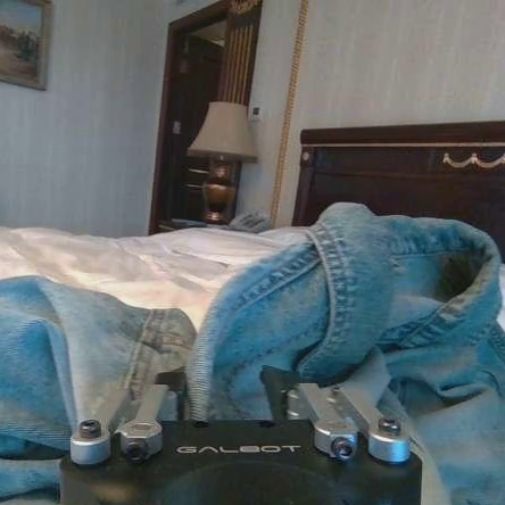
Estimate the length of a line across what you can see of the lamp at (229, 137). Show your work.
True size ≈ 56.9 cm
Edge pixels: (203, 194), (244, 106)
Size in the image = √((244 − 203)² + (194 − 106)²) = 97 px
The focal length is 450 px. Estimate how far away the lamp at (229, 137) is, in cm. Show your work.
Depth = focal length × true size ÷ size in the image = 450 × 56.9 ÷ 97 = 264.0 cm
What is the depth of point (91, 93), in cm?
349.8
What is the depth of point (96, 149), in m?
3.616
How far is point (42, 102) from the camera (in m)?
3.314
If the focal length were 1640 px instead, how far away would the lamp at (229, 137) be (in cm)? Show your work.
Depth = focal length × true size ÷ size in the image = 1640 × 56.9 ÷ 97 = 962.0 cm
